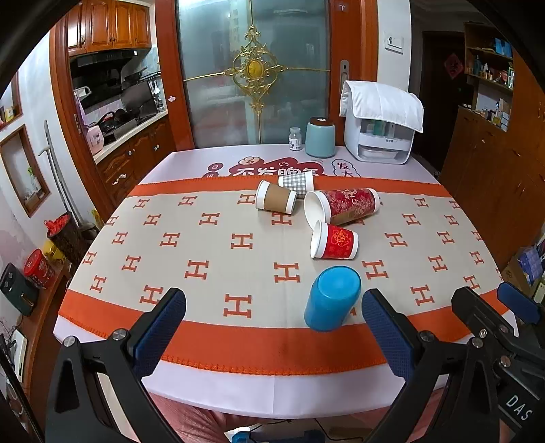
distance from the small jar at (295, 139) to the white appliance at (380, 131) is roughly 12.9 inches
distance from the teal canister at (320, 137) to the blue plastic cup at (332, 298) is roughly 23.9 inches
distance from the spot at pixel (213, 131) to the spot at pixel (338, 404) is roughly 39.7 inches
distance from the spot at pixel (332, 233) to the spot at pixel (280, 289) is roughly 5.3 inches
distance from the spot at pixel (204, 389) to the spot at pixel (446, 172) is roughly 104.1 inches
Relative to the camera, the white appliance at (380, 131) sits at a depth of 24.9 inches.
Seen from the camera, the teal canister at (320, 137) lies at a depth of 26.4 inches.
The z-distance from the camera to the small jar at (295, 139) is 29.5 inches.
